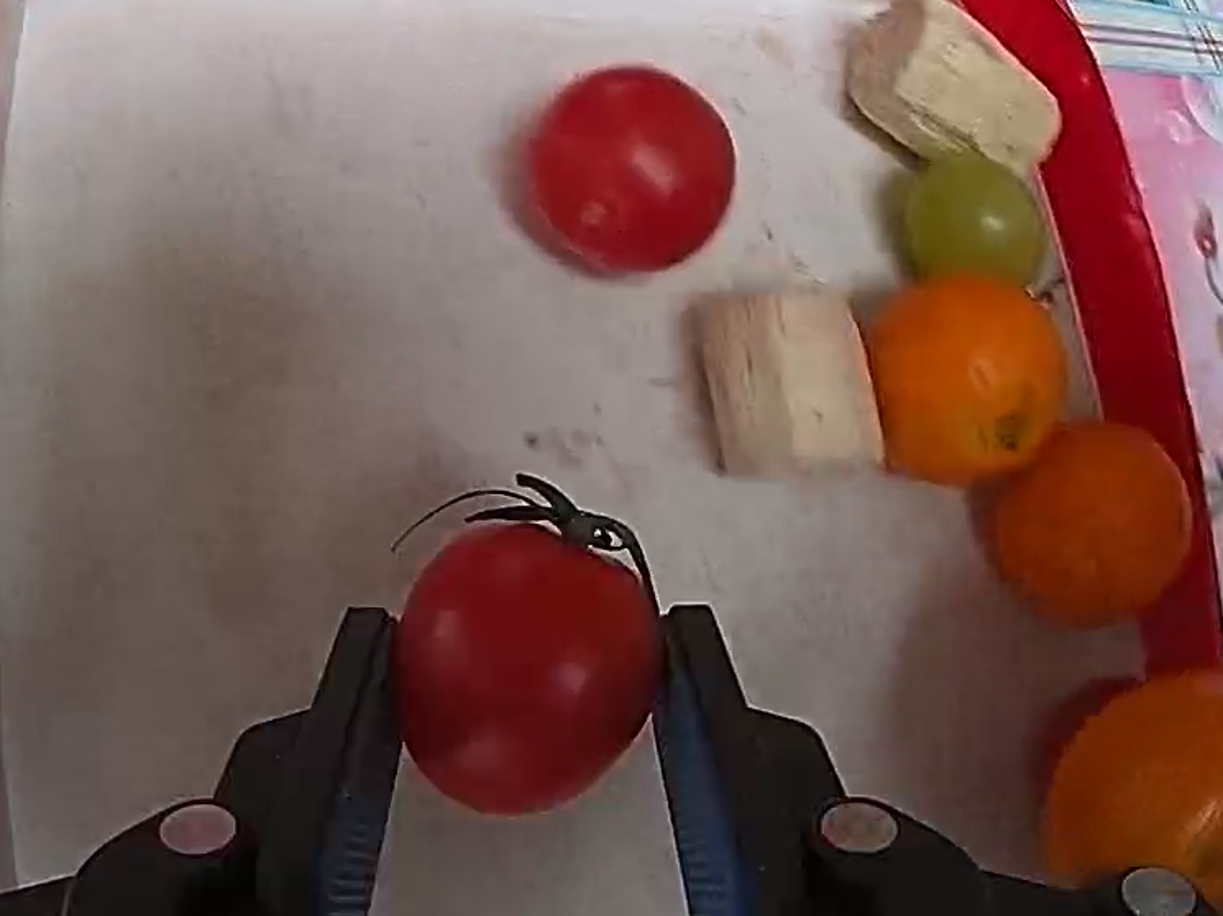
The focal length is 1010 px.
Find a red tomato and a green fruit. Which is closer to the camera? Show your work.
Red tomato: pixel (634, 168), depth ≈ 14.0 cm
Green fruit: pixel (971, 219), depth ≈ 16.1 cm
Compare the depths: 14.0 < 16.1
Closer to the camera: red tomato
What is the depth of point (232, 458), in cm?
14.4
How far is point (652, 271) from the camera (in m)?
0.15
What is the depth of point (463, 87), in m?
0.17
